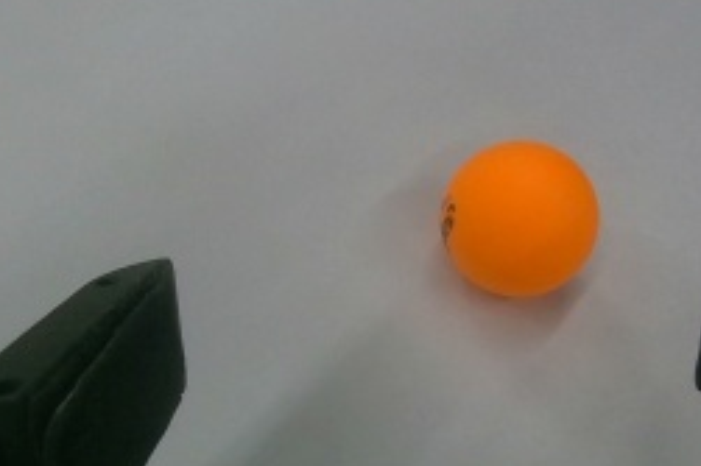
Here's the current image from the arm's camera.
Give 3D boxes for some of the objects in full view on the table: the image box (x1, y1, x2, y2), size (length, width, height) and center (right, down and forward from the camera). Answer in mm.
orange ball: [441, 140, 600, 299], [36, 28, 39], [40, 1, 153] mm

